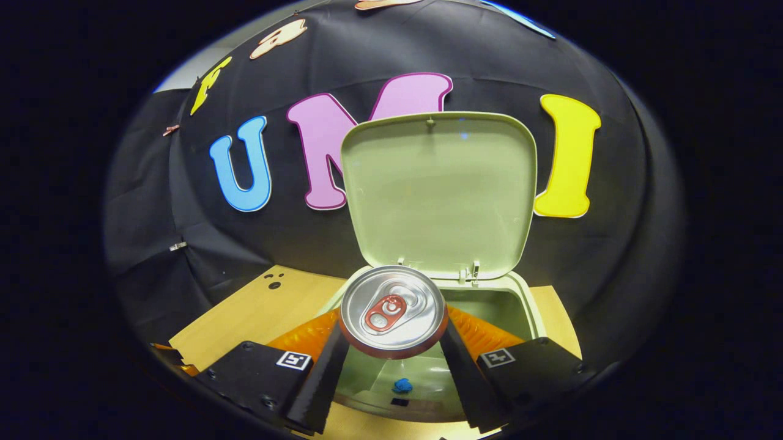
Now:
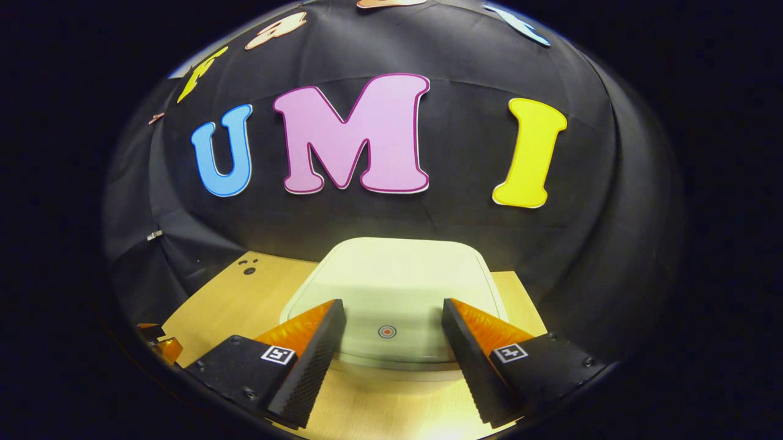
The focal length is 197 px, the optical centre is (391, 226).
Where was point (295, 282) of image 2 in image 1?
[321, 297]
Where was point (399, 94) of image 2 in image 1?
[421, 95]
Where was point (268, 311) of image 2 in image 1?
[291, 325]
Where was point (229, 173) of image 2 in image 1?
[250, 188]
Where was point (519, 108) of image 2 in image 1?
[552, 105]
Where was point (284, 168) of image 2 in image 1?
[305, 182]
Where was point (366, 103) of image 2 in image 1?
[385, 107]
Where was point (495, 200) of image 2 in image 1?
[536, 212]
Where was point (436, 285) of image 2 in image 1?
hidden
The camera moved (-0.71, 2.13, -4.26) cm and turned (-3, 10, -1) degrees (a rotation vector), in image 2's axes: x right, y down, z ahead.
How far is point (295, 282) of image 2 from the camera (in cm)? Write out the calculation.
Match in image 1: (321, 297)
Lens distortion: too large to triangulate
Depth ≈ 59.1 cm
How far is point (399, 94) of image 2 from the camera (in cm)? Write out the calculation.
Match in image 1: (421, 95)
Lens distortion: too large to triangulate
Depth ≈ 30.7 cm
